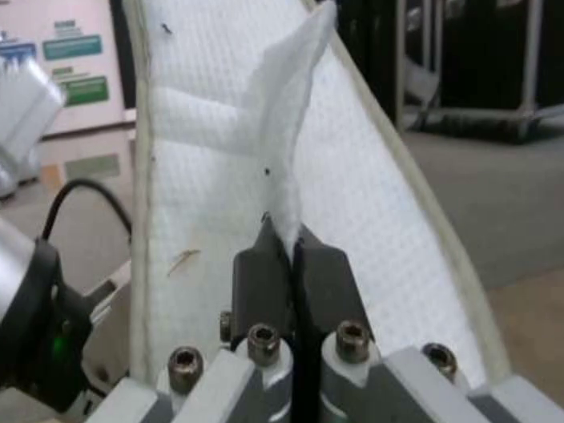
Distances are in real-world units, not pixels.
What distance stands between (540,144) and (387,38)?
4.074 ft

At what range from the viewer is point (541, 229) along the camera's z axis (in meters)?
1.344

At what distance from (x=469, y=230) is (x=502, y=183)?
0.542 metres

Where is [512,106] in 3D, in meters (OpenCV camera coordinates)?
(1.274, -0.433, 2.297)

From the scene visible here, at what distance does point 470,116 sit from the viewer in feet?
8.373

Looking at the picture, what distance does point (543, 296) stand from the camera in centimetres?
99.6

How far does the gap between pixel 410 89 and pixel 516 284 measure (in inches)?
35.57

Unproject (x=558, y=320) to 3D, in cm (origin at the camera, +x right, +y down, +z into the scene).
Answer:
(61.4, 18.3, 90.7)

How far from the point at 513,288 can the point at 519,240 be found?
0.298 m

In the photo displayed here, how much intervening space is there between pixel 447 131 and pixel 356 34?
1.555 metres

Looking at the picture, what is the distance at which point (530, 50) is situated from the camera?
2.198 m

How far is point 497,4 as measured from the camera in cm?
230.5

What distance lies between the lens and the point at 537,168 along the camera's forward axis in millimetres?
1931

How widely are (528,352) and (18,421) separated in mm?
1097

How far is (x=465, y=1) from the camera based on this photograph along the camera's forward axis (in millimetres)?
2476

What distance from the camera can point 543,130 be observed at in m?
2.600

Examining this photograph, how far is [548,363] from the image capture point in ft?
2.602

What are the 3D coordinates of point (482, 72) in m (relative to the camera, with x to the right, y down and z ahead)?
(1.179, -0.614, 2.436)
